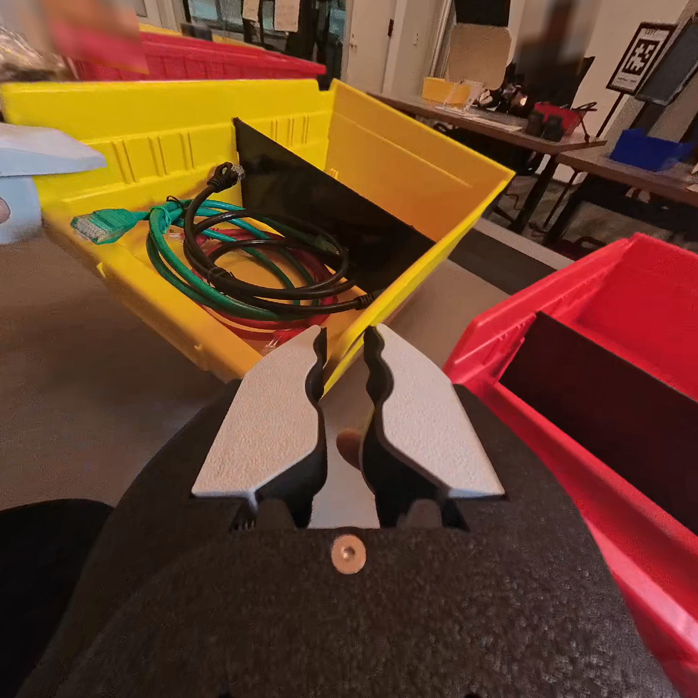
Operator: how far between pixel (449, 285) and pixel (404, 234)
Give it in cm.
Robot: 18.4
Operator: From the camera's point of view, how much farther is pixel (496, 287) than pixel (47, 217) in cm?
Robot: 21.5
Operator: Is pixel (155, 220) nearer than 13 centimeters to the camera or not?
Robot: No.
Operator: Report the depth value at pixel (404, 234). Give it in cm.
Robot: 20.9
Operator: Is pixel (449, 285) more in the foreground than pixel (339, 69)?
Robot: Yes.
Operator: How far from the camera would you say pixel (346, 219) is in cm?
Robot: 22.9
Operator: Any idea how far pixel (346, 219) is from pixel (155, 220) in cm?
Robot: 13.2
